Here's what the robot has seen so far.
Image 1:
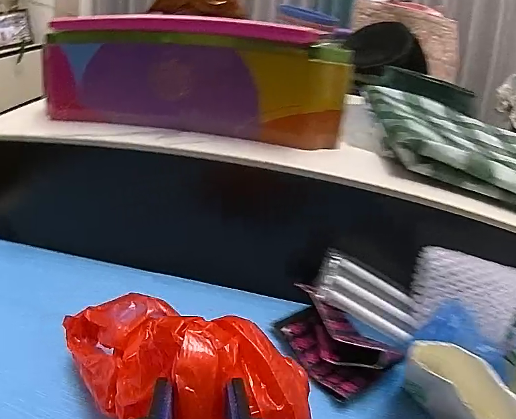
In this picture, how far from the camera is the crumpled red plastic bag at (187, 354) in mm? ~112 millimeters
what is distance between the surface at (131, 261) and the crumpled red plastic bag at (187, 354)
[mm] ~205 millimeters
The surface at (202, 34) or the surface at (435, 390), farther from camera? the surface at (202, 34)
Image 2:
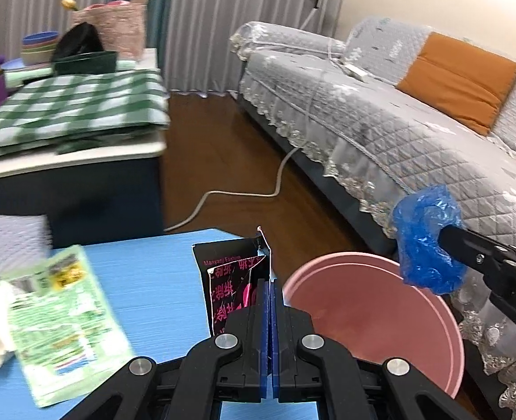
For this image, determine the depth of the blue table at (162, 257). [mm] ~256 millimeters
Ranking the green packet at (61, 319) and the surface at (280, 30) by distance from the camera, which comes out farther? the surface at (280, 30)
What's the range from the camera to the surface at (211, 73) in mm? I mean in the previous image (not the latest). ~272 millimeters
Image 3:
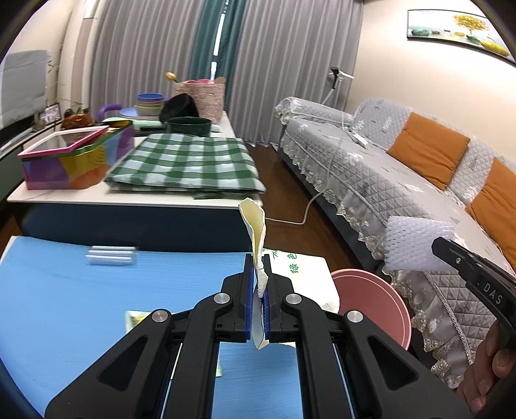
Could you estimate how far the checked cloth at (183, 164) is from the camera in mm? ~347 millimeters
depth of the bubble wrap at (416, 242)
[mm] ~153 millimeters
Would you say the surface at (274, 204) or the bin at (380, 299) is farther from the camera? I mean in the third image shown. the surface at (274, 204)
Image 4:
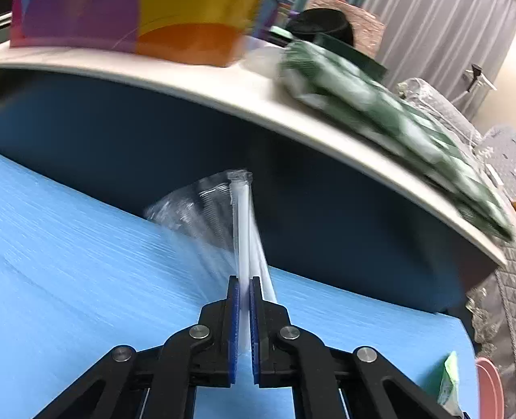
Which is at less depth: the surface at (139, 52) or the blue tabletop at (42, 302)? the blue tabletop at (42, 302)
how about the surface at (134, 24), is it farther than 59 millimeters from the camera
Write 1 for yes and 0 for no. 1
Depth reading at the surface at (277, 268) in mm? ~174 millimeters
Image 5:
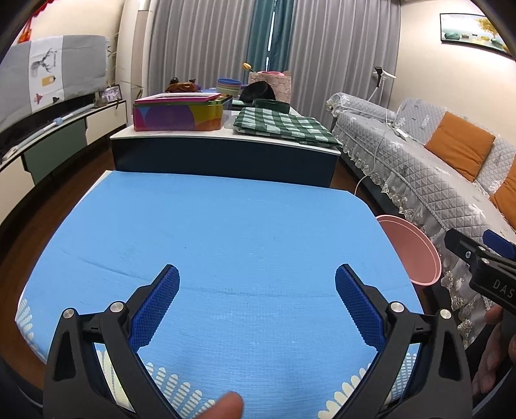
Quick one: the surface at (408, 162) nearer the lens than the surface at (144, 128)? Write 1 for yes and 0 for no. 0
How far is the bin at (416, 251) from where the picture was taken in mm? ~447 millimeters
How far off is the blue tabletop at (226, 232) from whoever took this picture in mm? ~324 millimeters
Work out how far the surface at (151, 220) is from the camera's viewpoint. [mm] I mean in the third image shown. ~271 millimeters
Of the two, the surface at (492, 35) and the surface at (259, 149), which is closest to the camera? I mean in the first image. the surface at (259, 149)
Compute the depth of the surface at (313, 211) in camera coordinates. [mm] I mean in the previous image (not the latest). ~140 millimeters
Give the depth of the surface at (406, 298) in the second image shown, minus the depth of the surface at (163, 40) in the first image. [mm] 78 millimeters
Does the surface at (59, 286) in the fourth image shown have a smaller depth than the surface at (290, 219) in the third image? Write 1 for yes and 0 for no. 1
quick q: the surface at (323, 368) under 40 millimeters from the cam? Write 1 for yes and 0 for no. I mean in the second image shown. 0
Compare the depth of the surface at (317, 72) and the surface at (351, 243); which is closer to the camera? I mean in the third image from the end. the surface at (351, 243)
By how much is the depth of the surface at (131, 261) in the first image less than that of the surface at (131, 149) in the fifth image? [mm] 108 millimeters
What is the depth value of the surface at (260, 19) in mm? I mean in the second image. ~1726 millimeters
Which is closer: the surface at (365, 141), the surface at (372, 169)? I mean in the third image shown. the surface at (372, 169)
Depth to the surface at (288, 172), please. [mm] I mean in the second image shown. ~1083 millimeters
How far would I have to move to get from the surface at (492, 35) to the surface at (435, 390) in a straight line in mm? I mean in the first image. ~2149 millimeters
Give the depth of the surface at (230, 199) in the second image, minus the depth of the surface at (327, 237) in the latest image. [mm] 533 millimeters
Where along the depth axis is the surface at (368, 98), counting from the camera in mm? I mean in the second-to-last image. ~117 millimeters
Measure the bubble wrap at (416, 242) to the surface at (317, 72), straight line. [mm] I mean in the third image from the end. ~2288 millimeters
